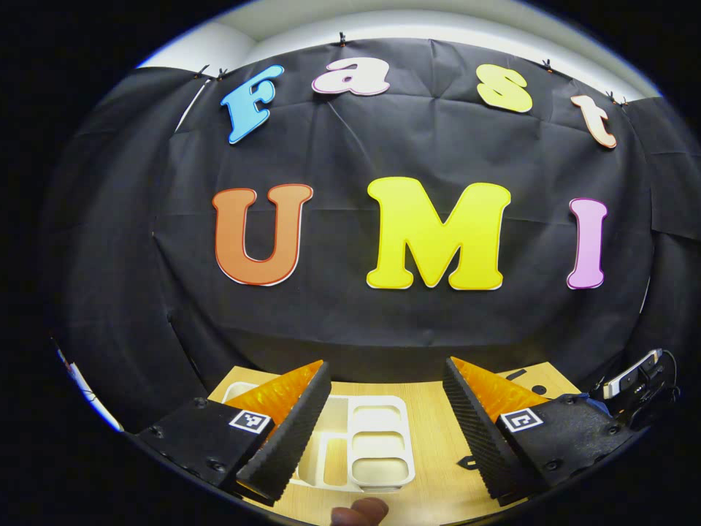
1. Length of the straight line joining the spot at (323, 259) and the spot at (196, 237)? Report lengths in inches.
The distance is about 17.4 inches.
2. What's the as-the-crow-flies distance from the spot at (286, 287) to the spot at (382, 148)? Report lengths in inches.
Close to 19.2 inches.
3. How much distance separates the camera from the spot at (382, 148)? Report lengths in inches.
Maybe 20.9 inches.
